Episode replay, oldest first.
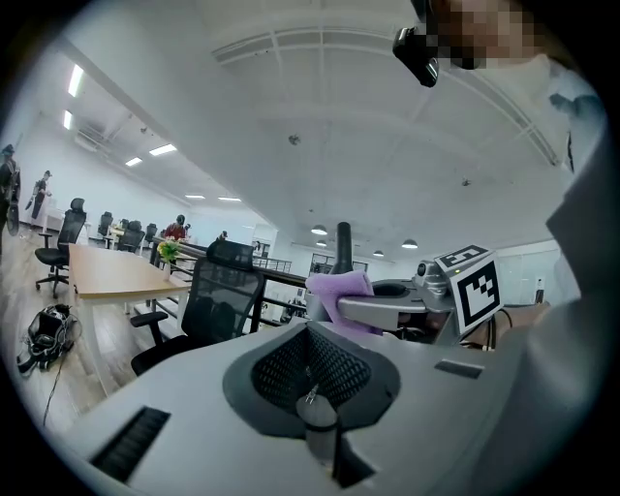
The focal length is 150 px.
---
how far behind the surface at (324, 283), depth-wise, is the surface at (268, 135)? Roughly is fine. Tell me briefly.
The surface at (268, 135) is 2.2 m farther back.
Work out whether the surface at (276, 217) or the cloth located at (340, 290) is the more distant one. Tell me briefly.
The surface at (276, 217) lies farther out.
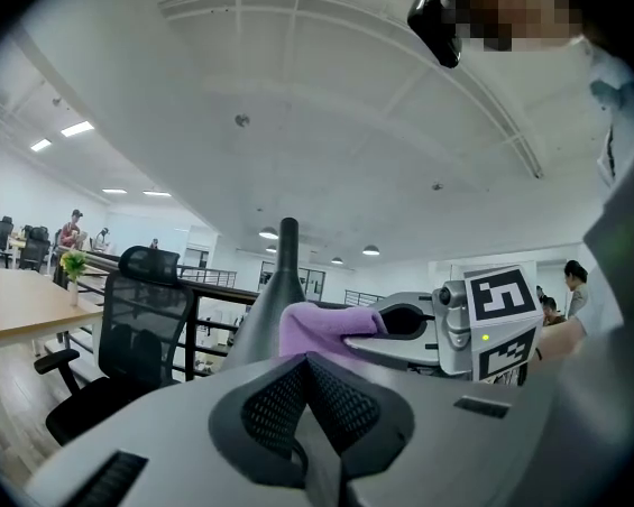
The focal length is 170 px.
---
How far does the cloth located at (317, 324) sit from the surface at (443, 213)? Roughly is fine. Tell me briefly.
Roughly 4.4 m.
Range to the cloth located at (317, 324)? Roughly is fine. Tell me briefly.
0.2 m.
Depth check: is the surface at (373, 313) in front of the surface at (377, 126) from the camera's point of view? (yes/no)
Yes
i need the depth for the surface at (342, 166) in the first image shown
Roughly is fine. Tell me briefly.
That's 2.9 m.
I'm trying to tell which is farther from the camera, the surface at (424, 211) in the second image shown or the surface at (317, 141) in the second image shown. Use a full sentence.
It would be the surface at (424, 211) in the second image shown.
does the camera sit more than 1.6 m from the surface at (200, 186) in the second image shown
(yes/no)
Yes
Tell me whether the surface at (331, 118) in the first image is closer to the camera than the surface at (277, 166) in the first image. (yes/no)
Yes
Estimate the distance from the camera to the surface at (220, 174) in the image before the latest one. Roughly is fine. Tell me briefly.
2.1 m from the camera.
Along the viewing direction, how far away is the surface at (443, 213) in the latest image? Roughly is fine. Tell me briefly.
Roughly 3.3 m.
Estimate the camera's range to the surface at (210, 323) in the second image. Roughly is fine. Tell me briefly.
Roughly 0.8 m from the viewpoint.
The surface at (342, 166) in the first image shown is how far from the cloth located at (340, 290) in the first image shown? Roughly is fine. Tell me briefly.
Roughly 3.4 m in a straight line.
